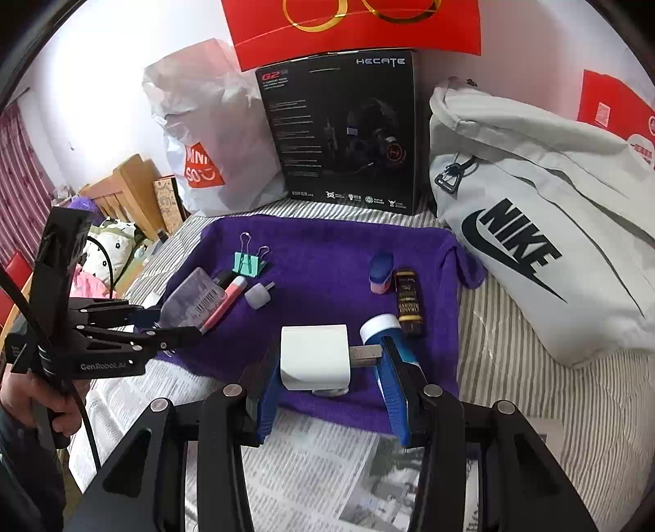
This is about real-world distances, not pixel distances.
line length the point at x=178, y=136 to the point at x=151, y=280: 24 cm
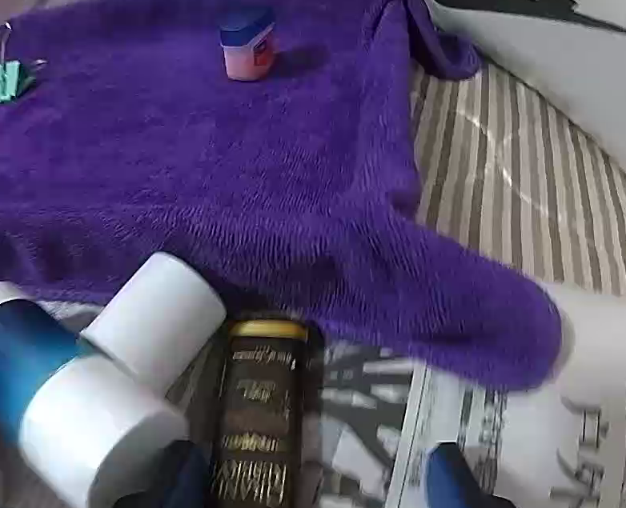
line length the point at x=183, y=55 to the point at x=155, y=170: 11 cm
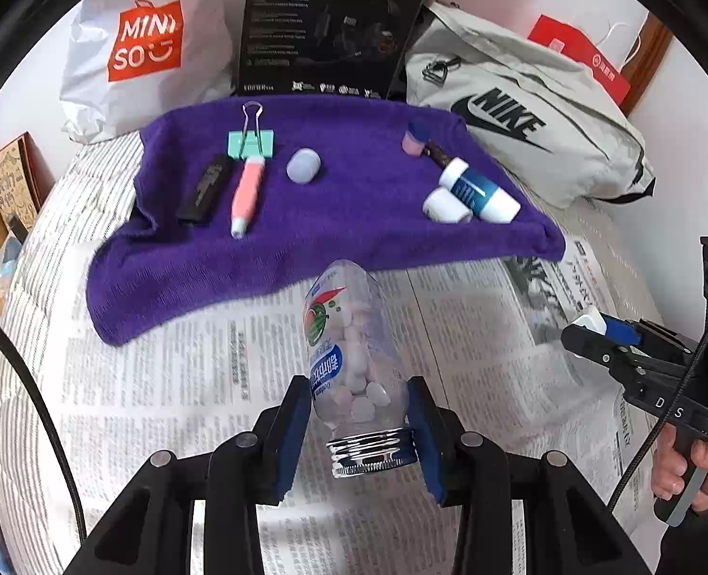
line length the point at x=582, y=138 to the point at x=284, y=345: 41 cm
